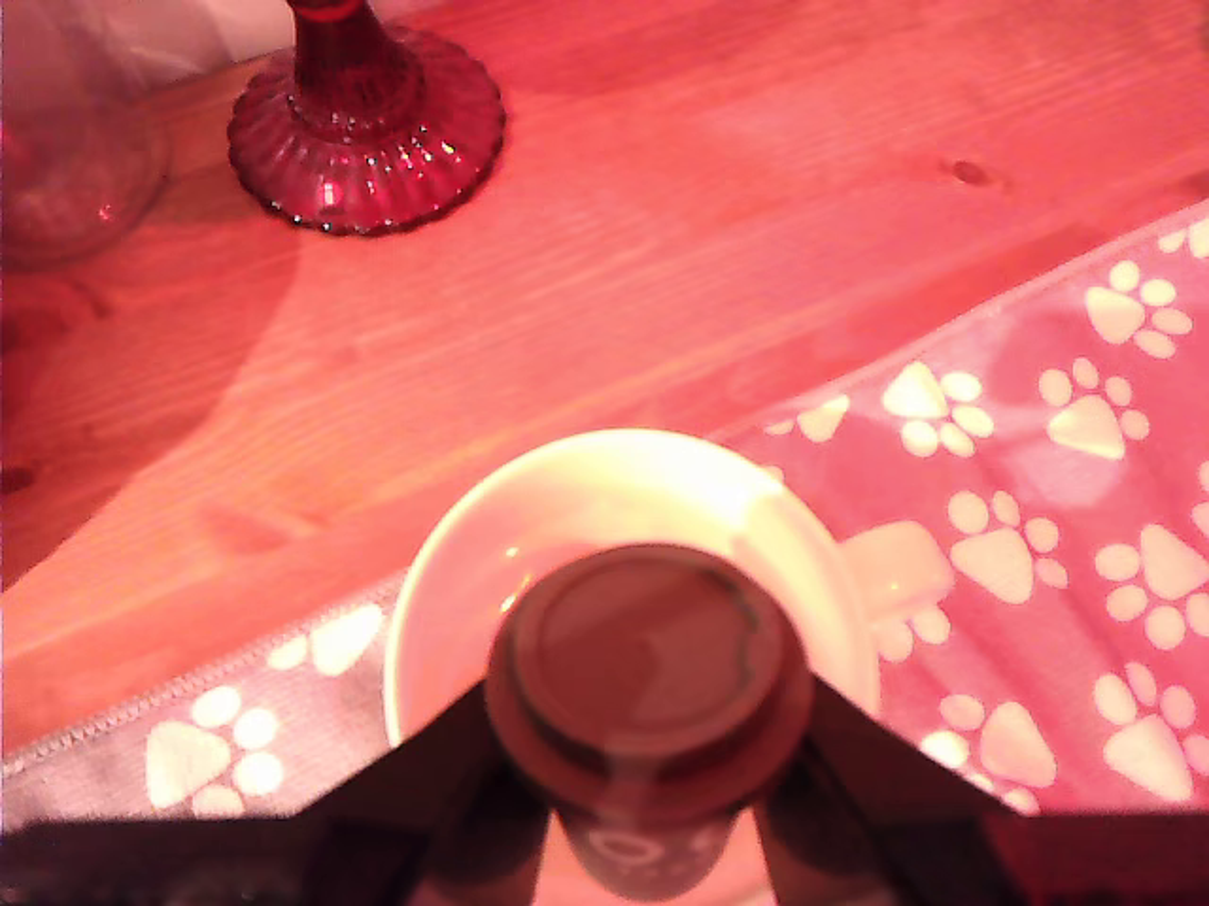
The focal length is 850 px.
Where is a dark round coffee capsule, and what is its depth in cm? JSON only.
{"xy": [647, 682], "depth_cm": 8.6}
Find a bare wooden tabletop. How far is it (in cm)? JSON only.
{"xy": [662, 248], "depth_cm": 27.4}
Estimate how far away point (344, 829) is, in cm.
5.6
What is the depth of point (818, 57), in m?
0.31
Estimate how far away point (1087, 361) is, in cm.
25.3
